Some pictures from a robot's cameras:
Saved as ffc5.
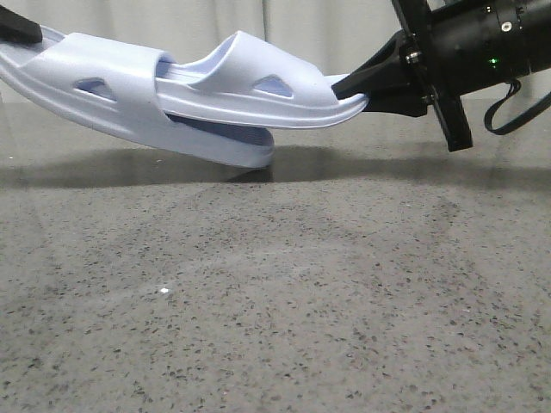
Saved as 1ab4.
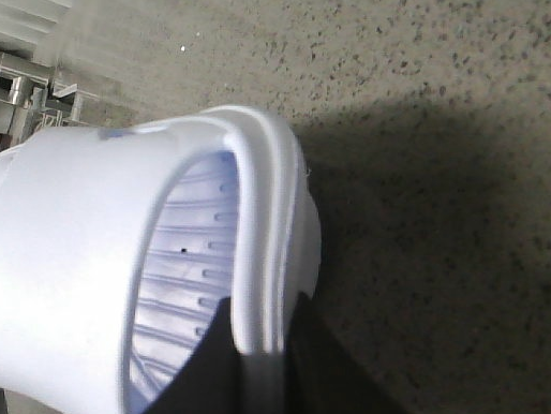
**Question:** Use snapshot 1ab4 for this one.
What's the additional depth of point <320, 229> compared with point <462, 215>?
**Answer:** By about 2.1 inches.

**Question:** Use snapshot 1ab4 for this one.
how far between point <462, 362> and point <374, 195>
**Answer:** Approximately 2.6 inches.

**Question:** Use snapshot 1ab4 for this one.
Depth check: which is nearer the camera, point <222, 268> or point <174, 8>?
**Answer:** point <222, 268>

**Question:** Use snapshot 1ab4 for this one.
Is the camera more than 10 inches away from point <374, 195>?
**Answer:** no

